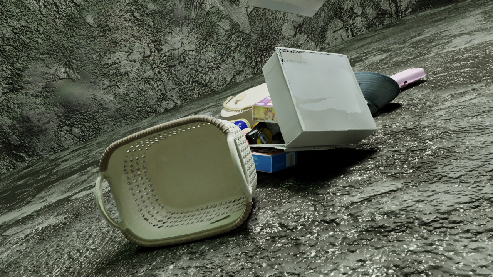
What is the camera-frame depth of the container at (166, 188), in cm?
57.8
